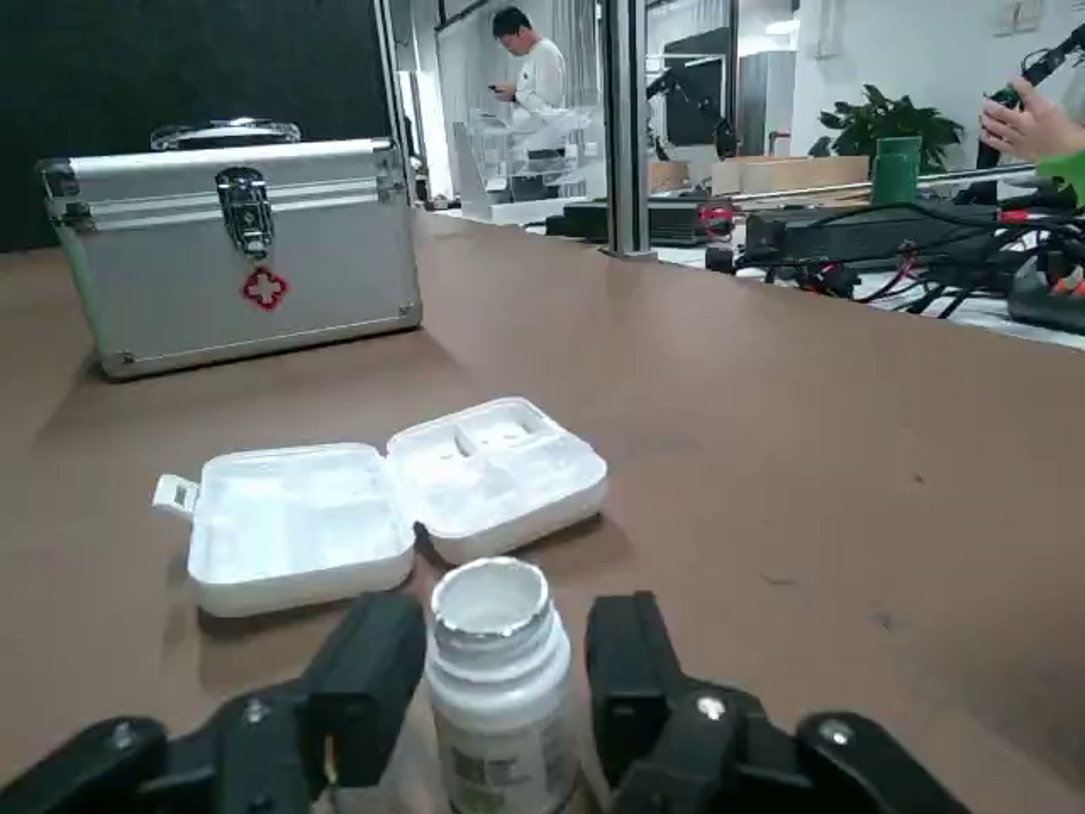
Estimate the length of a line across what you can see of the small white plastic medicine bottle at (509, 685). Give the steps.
True span ≈ 3.0 cm
Edge pixels: (432, 689), (570, 683)
Span in pixels = √((570 - 432)² + (689 - 683)²) = 138 px
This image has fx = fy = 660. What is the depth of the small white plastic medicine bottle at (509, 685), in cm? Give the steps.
Distance = focal length · true span / span in pixels = 660 · 3.0 / 138 = 14.3 cm
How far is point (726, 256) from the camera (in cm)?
78.3
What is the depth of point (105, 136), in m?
1.513
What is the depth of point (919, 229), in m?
0.689
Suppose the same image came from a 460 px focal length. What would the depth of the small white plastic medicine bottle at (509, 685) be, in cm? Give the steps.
Distance = focal length · true span / span in pixels = 460 · 3.0 / 138 = 10.0 cm
